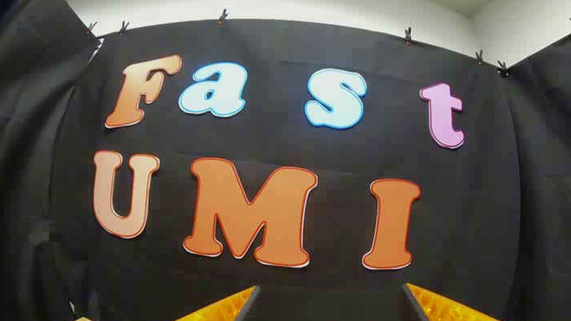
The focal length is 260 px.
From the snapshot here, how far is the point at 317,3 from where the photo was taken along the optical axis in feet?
4.439

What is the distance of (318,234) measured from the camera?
689 mm

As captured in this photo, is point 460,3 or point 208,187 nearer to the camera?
point 208,187

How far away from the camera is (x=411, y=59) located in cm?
91.1

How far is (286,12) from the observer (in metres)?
1.314

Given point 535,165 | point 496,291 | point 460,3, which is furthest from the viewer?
point 460,3

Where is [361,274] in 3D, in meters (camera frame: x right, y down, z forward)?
(0.203, 0.365, 0.651)

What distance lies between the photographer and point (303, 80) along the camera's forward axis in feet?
2.822

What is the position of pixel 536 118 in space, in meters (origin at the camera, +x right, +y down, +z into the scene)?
(1.047, -0.243, 0.736)

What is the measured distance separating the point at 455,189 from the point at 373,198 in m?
0.300

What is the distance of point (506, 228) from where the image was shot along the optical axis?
0.677 meters

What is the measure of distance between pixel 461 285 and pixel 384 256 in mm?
321

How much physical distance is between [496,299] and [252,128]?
3.595 ft

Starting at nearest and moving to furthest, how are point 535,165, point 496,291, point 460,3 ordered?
point 496,291 < point 535,165 < point 460,3

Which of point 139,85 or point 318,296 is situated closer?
point 318,296

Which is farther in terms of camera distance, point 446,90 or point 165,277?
point 446,90

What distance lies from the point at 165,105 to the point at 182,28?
0.469 meters

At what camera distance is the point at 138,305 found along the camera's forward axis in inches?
26.09

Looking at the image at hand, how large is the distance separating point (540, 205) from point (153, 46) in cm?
172.8

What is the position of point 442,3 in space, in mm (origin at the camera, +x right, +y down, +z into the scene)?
(1144, -1497, 1475)

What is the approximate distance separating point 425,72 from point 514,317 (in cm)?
117.8

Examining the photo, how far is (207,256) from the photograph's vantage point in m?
0.688

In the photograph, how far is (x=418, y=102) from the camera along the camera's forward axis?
0.835 metres
